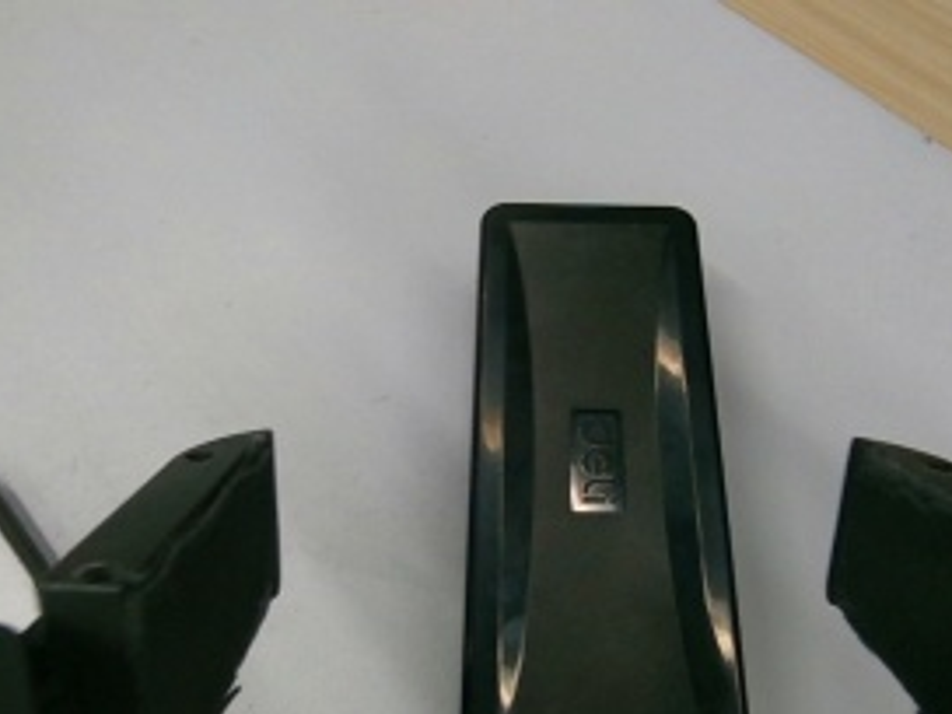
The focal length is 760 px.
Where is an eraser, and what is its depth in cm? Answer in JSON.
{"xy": [607, 509], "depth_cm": 14.2}
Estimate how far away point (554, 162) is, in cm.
21.3
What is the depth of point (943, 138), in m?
0.219
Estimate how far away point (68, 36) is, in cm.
23.9
